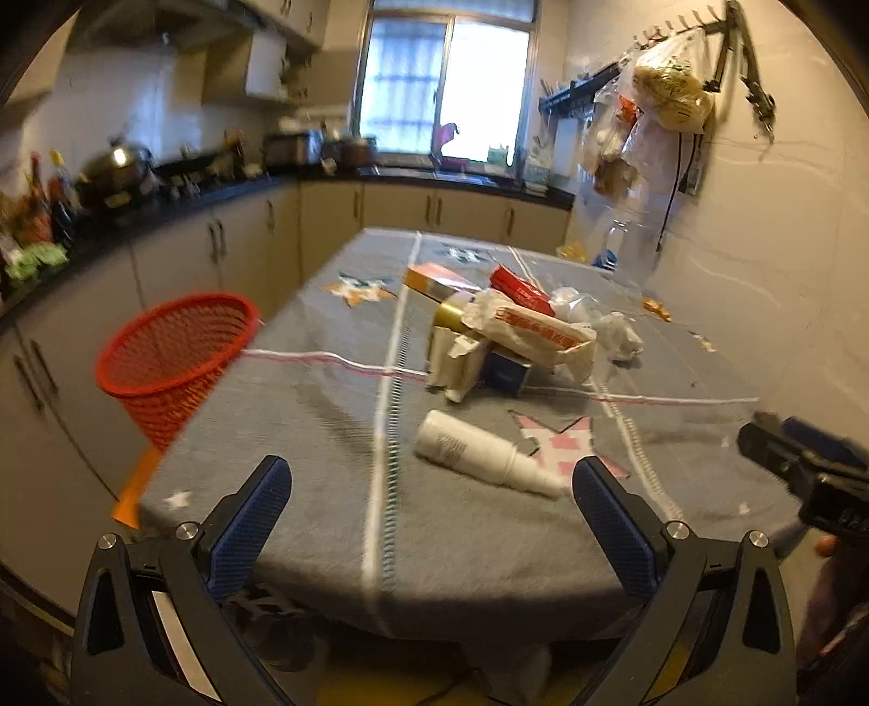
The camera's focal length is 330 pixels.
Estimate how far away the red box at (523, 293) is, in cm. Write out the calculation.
Physical size ≈ 6.8 cm
Edges: (492, 272), (554, 314)
Size in the image = √((554 - 492)² + (314 - 272)²) = 75 px
Distance = focal length × physical size / size in the image = 330 × 6.8 / 75 = 29.9 cm
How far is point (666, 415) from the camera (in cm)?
28.1
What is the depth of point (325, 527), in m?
0.16
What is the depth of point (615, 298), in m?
0.56
